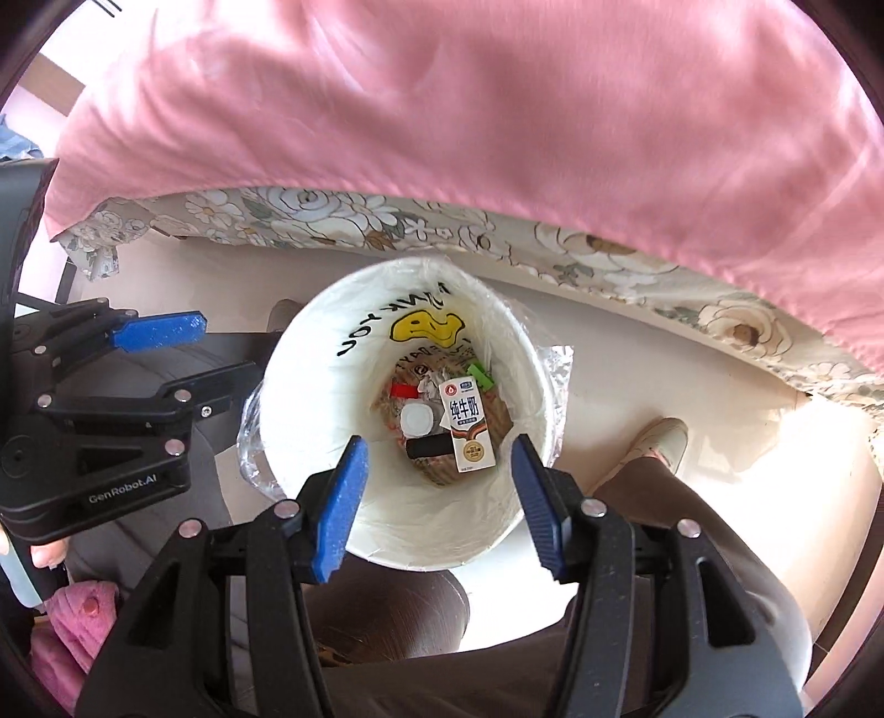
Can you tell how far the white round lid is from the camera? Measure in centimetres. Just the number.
47.9

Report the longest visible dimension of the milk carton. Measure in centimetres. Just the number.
12.5

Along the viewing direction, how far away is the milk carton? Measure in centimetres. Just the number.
43.6

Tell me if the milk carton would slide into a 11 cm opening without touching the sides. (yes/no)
yes

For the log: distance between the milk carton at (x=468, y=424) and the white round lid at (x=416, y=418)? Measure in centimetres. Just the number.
8.3

